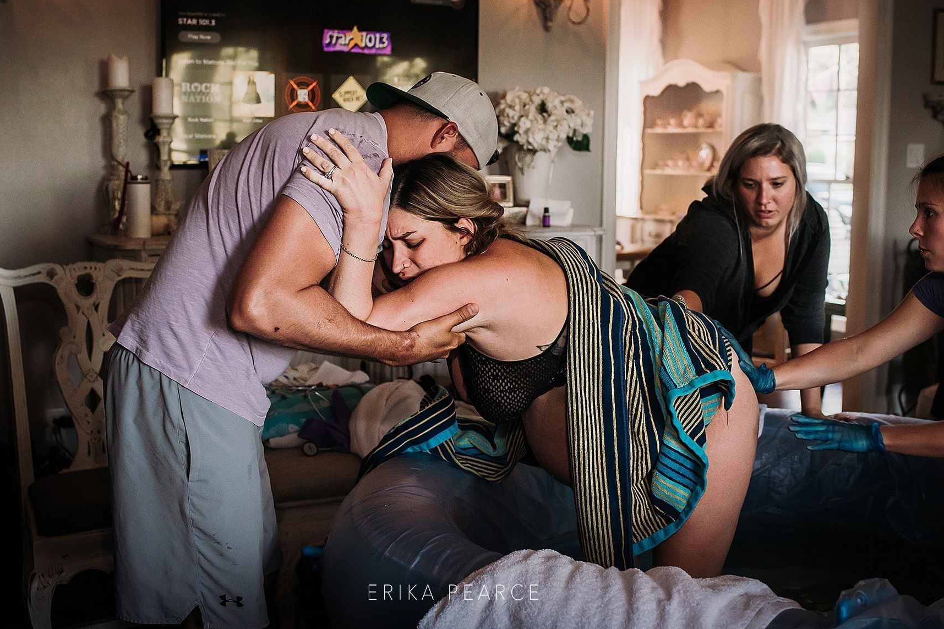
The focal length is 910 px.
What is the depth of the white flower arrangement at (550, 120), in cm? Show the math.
Edges: (497, 120), (593, 120)
Physical size ≈ 38.8 cm
Size in pixels = 593 − 497 = 96 px
Depth = focal length × physical size ÷ size in pixels = 910 × 38.8 ÷ 96 = 367.8 cm
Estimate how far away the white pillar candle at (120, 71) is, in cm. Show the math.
Edges: (114, 54), (114, 89)
Physical size ≈ 12.2 cm
Size in pixels = 89 − 54 = 35 px
Depth = focal length × physical size ÷ size in pixels = 910 × 12.2 ÷ 35 = 317.2 cm
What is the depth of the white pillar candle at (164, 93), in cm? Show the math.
Edges: (162, 76), (162, 115)
Physical size ≈ 13.4 cm
Size in pixels = 115 − 76 = 39 px
Depth = focal length × physical size ÷ size in pixels = 910 × 13.4 ÷ 39 = 312.7 cm
